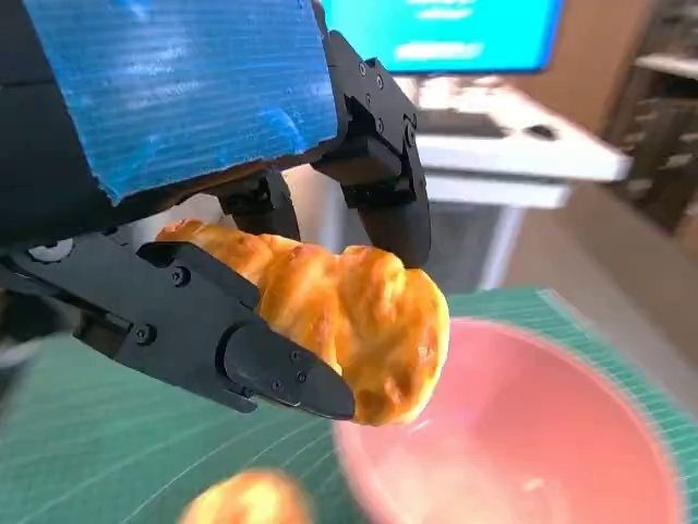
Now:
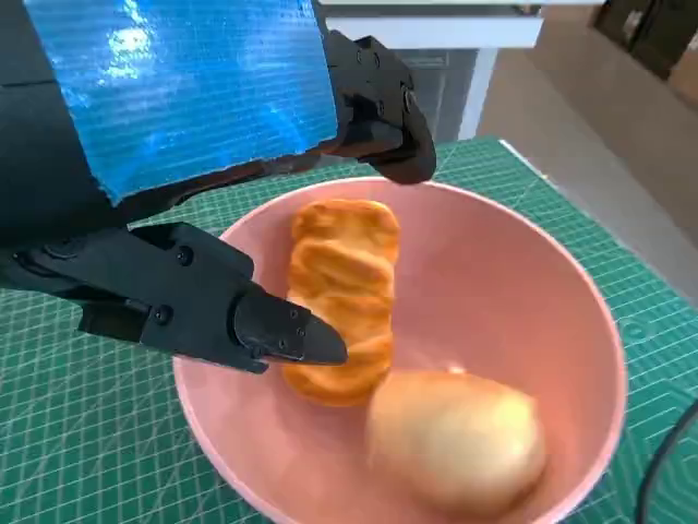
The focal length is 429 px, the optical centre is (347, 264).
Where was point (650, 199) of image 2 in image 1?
[674, 345]
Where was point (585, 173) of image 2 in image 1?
[605, 316]
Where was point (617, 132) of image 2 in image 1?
[632, 279]
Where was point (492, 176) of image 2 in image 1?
[535, 321]
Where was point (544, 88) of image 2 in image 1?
[559, 236]
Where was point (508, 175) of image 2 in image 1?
[549, 321]
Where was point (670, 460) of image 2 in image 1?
out of view
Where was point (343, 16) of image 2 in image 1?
hidden
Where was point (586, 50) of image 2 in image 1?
[594, 205]
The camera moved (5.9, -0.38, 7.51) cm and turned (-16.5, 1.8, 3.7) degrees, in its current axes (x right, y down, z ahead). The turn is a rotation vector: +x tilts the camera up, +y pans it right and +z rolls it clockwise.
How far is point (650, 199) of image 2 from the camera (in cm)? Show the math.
Match in image 1: (674, 345)
Lens distortion: small
With the camera's turn undone = (674, 345) rotated by (16.5, -1.8, -3.7) degrees = (652, 200)
Shift in x = 652 − 650 = 2 px, too small to triangulate
Depth ≈ 148.6 cm
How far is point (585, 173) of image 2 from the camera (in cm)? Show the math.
Match in image 1: (605, 316)
Lens distortion: small
With the camera's turn undone = (605, 316) rotated by (16.5, -1.8, -3.7) degrees = (589, 175)
Shift in x = 589 − 585 = 4 px, too small to triangulate
Depth ≈ 158.0 cm
